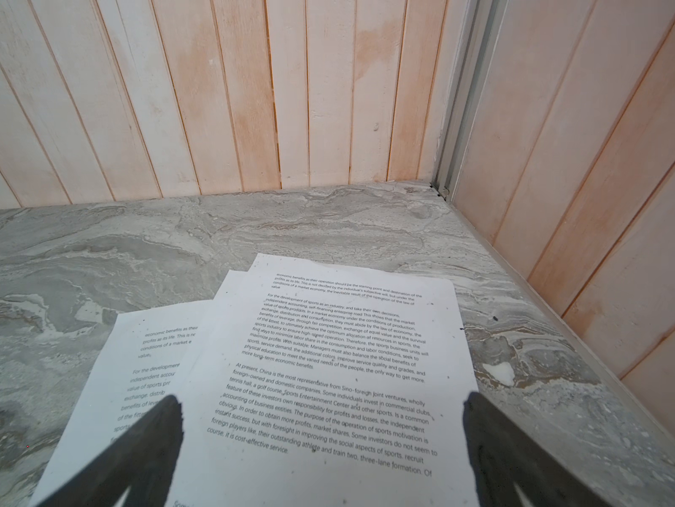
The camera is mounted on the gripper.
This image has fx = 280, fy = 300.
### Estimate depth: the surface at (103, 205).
0.399 m

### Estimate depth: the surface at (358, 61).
0.407 m

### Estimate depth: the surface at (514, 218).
0.390 m

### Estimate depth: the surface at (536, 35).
0.334 m

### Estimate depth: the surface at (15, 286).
0.275 m

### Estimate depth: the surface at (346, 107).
0.437 m

